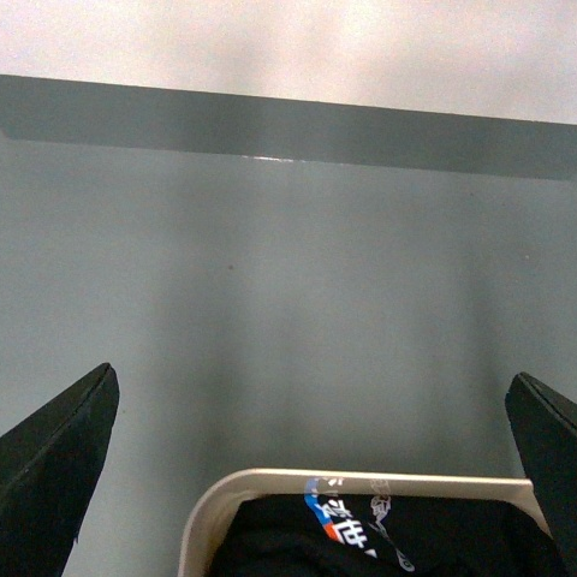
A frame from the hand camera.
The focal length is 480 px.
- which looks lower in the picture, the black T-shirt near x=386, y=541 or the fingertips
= the black T-shirt near x=386, y=541
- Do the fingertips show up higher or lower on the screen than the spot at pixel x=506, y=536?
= higher
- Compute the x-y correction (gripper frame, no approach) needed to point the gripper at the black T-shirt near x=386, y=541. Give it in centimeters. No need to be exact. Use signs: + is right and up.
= (+10, -35)
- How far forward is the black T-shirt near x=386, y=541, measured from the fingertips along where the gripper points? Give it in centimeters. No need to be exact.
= 19
